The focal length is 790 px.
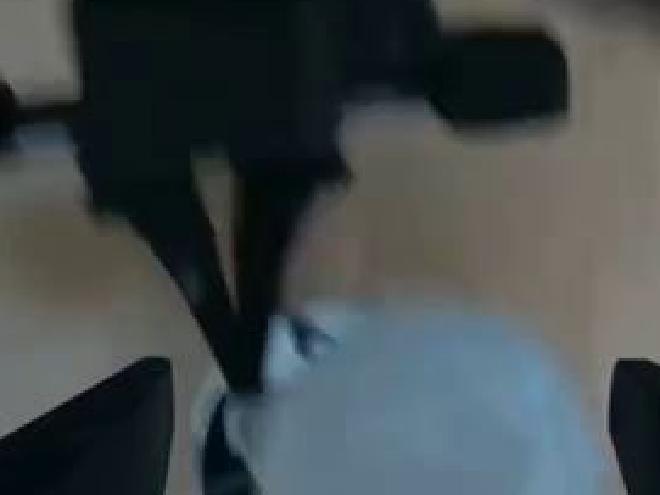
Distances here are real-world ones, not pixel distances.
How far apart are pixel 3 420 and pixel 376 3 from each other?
19.4cm

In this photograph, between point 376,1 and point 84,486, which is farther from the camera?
point 376,1

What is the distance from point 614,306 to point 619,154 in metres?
0.06

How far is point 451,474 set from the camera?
0.15 metres

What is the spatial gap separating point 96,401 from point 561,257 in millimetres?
232

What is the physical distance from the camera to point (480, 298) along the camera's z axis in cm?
28.7

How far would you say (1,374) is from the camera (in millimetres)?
266

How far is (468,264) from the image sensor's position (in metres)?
0.29

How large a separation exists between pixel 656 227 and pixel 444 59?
5.60 inches

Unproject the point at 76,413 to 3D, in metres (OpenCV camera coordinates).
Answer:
(-0.028, 0.018, 0.087)

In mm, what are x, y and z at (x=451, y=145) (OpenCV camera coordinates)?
(45, -38, 297)

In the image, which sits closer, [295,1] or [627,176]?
[295,1]

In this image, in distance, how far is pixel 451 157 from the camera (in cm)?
29.7

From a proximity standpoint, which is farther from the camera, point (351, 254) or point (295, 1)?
point (351, 254)

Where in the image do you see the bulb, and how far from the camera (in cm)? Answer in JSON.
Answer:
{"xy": [417, 479], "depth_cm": 14.8}

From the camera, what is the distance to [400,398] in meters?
0.15

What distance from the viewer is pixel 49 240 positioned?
27.6 cm

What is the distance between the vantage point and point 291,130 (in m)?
0.15
